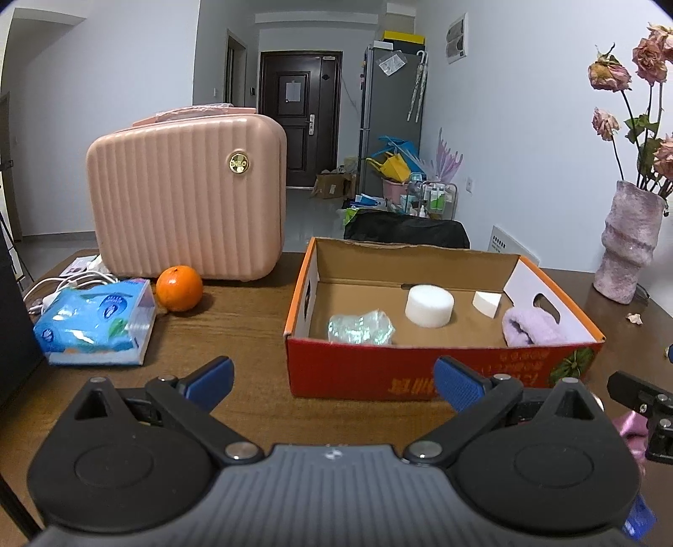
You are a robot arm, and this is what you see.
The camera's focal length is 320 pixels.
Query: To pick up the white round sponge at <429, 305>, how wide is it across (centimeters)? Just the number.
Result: 6
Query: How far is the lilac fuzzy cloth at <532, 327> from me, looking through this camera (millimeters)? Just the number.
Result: 301
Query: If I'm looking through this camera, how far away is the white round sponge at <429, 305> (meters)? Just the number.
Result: 0.37
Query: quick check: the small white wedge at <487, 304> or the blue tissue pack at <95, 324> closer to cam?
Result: blue tissue pack
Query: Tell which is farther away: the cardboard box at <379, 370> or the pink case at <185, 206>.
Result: pink case
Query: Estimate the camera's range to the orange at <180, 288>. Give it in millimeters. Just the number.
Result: 357
